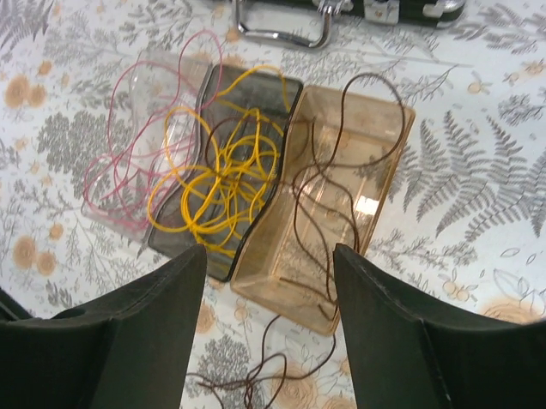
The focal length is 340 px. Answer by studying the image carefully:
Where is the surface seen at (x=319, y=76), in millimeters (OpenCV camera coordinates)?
(43, -119, 314)

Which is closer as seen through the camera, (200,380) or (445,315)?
(445,315)

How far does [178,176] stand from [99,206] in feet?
0.49

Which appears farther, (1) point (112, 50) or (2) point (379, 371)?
(1) point (112, 50)

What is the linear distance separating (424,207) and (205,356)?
235 mm

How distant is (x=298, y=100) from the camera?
245mm

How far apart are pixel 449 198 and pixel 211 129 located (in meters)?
0.20

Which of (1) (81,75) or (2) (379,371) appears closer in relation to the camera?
(2) (379,371)

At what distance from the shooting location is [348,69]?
306 mm

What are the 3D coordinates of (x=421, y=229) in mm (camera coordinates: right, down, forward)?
(118, 20, 268)

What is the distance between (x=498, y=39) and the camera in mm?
269

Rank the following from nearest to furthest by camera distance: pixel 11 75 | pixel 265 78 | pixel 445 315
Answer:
1. pixel 445 315
2. pixel 265 78
3. pixel 11 75

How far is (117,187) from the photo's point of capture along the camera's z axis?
1.226ft

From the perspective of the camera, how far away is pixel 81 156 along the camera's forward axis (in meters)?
0.40

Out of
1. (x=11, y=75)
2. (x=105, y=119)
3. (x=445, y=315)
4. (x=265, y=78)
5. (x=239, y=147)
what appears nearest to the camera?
(x=445, y=315)

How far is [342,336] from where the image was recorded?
27.5cm

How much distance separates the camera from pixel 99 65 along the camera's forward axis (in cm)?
40.9

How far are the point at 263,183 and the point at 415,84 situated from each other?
6.07 inches

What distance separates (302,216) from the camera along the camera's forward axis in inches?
11.78

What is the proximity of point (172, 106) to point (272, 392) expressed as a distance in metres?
0.30

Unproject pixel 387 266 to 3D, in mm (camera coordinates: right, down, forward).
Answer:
(93, 50, 272)

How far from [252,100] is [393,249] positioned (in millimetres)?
182

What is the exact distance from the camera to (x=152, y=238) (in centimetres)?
27.1
